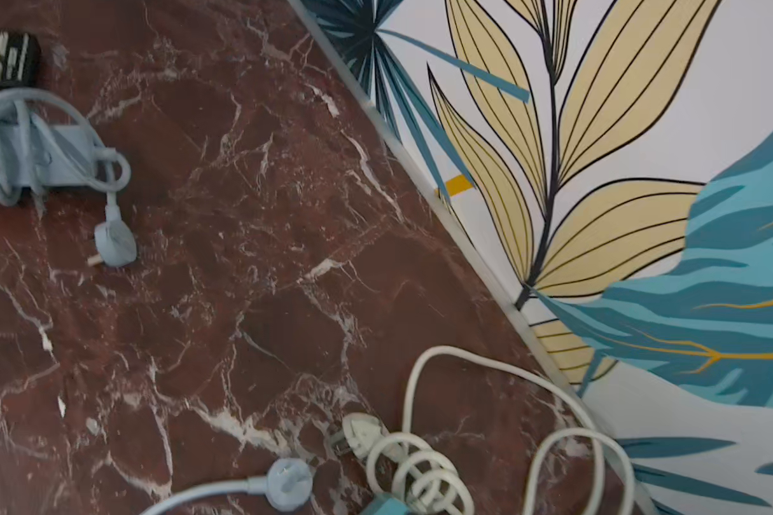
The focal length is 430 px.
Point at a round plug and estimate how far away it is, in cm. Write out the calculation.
Pixel: (287, 482)
Edge pixels: (265, 482), (311, 487)
Apparent span = sqrt((311 - 265)^2 + (487 - 482)^2) = 46 px
Physical span: about 3.7 cm
Distance from the camera = focal length * physical span / apparent span = 430 * 3.7 / 46 = 34.6 cm
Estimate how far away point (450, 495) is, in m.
0.332
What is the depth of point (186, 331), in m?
0.378
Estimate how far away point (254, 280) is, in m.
0.413
